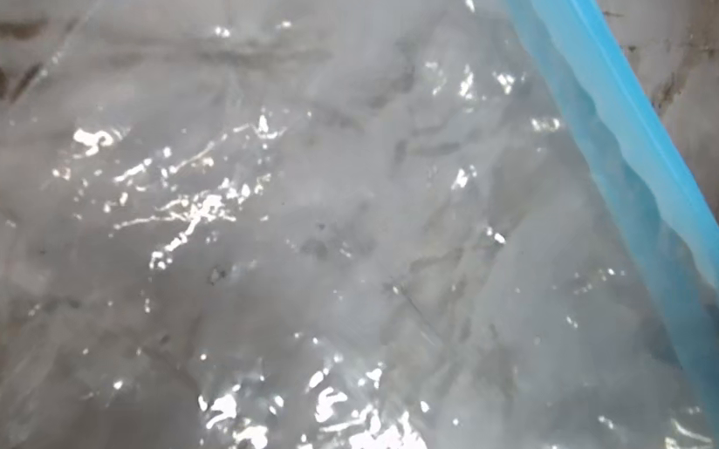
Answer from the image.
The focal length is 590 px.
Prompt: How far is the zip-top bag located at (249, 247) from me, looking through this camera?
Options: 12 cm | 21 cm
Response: 12 cm

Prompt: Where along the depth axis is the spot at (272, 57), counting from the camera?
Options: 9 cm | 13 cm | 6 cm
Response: 13 cm

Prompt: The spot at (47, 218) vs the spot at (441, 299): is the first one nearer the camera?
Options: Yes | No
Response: Yes

